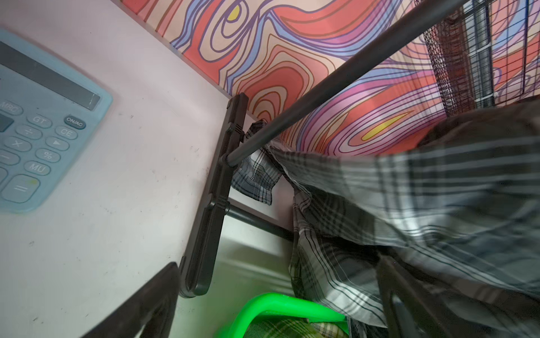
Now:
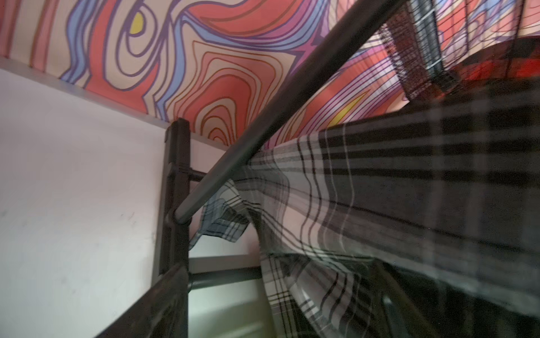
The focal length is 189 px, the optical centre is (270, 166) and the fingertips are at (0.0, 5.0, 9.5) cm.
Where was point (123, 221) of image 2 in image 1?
[190, 151]
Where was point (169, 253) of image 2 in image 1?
[218, 183]
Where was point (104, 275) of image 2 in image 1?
[175, 179]
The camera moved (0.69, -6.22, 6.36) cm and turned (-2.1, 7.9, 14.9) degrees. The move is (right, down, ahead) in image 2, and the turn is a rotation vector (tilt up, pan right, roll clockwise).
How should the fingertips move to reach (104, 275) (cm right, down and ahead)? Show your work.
Same point in image 1: (175, 179)
Lens distortion: small, but non-square pixels can throw off triangulation
Depth ≈ 21.3 cm
Right of the camera ≈ -18.8 cm
Down from the camera ≈ 11.5 cm
Offset = (right, down, depth) - fingertips = (-18.8, 11.5, 21.3) - (0.0, 5.0, 9.5) = (-18.8, 6.5, 11.8) cm
Between the fingers? no
